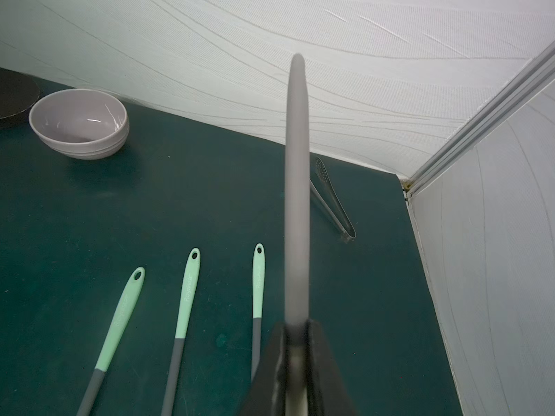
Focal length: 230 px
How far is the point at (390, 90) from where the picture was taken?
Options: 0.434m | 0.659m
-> 0.434m
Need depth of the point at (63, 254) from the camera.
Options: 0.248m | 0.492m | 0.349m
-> 0.349m
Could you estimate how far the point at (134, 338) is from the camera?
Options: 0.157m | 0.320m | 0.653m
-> 0.320m
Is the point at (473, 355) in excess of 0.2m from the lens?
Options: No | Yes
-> Yes
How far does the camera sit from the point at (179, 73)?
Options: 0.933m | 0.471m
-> 0.471m
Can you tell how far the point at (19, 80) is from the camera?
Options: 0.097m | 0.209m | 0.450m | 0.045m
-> 0.450m
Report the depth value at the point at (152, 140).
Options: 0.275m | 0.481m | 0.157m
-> 0.481m
